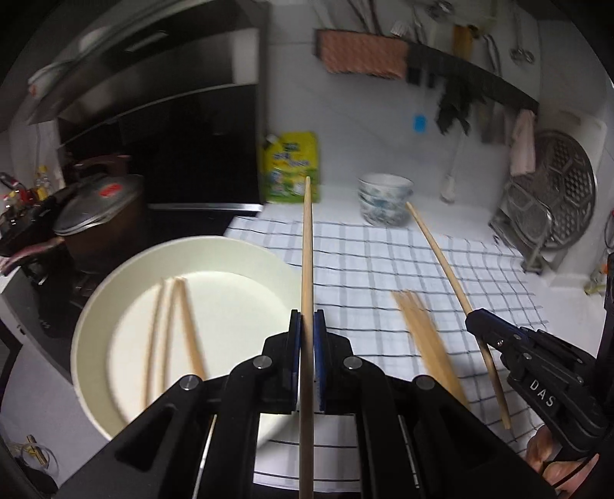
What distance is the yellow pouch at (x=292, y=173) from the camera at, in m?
0.54

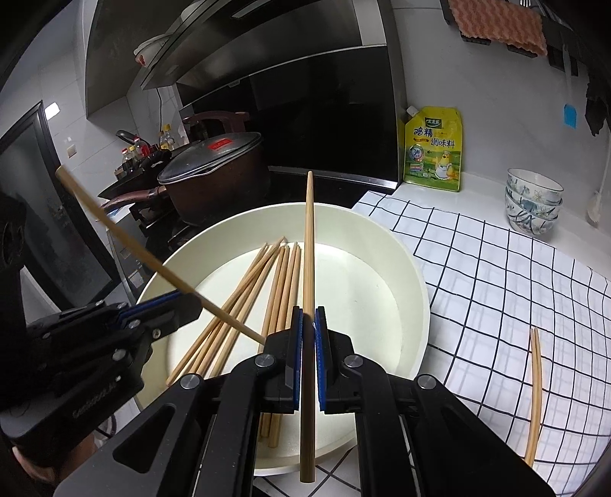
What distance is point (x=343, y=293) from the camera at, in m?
0.25

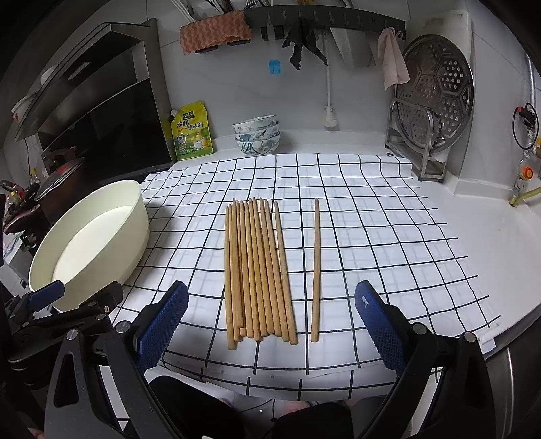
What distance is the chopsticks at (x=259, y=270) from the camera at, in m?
0.25

